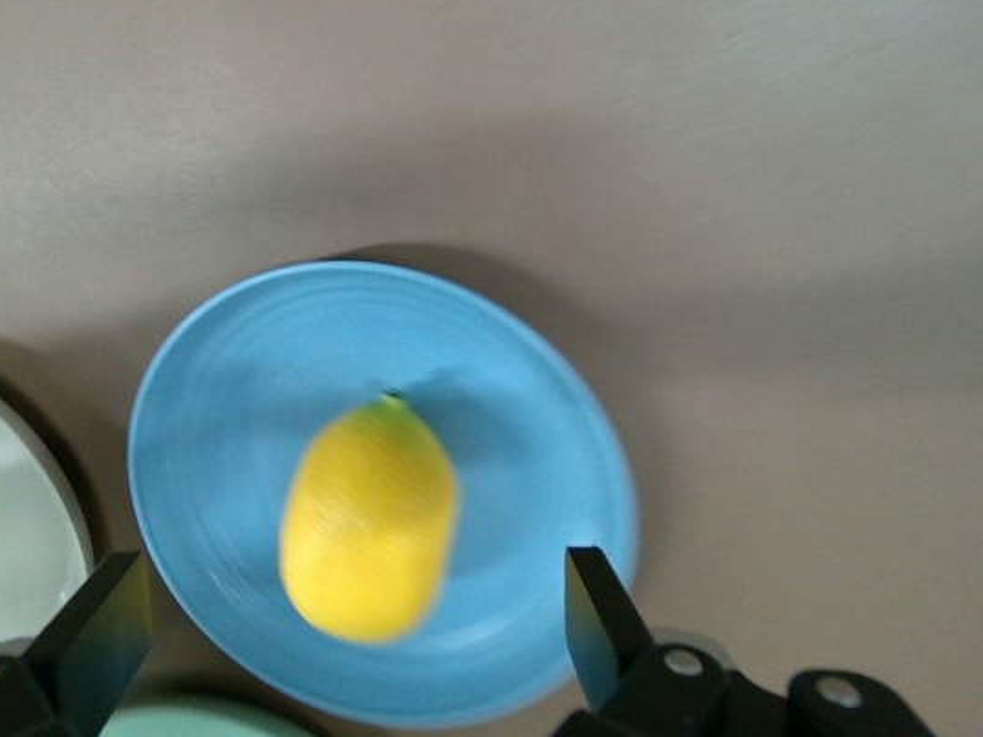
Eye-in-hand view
How far is the blue plate at <548, 428> located from the lemon at <368, 520>? Round it.
7 centimetres.
Before I do anything, I need to know how wide the lemon at <368, 520> is. Round it.
6 centimetres.
What would a ruler say the lemon at <368, 520> is, lengthwise? Round it.
9 centimetres.
